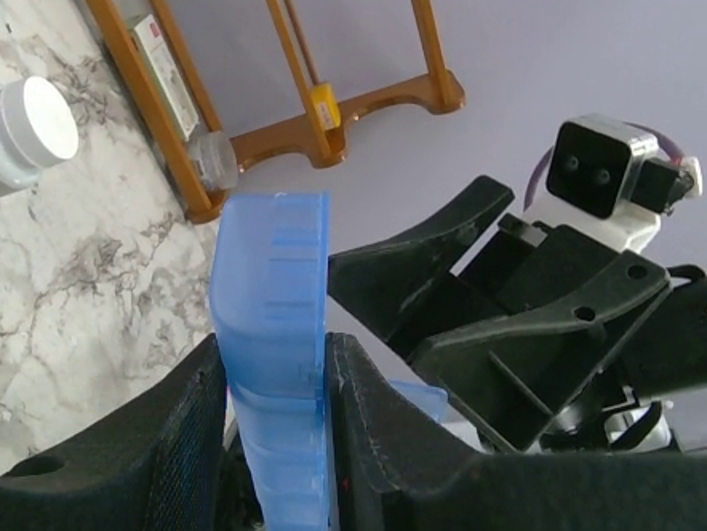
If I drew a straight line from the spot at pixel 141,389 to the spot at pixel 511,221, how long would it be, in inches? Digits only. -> 11.6
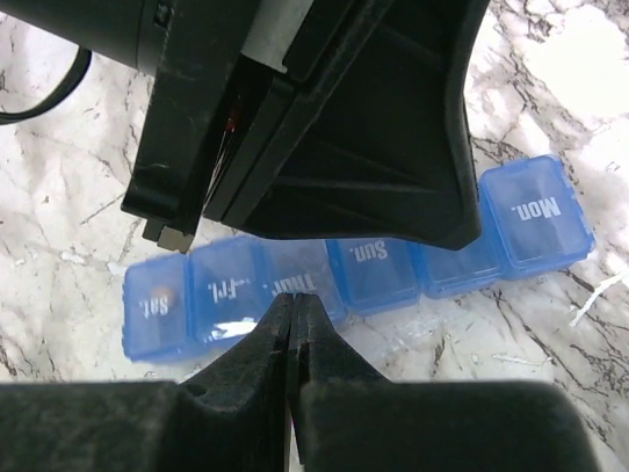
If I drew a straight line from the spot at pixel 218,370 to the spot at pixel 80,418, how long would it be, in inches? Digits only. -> 2.1
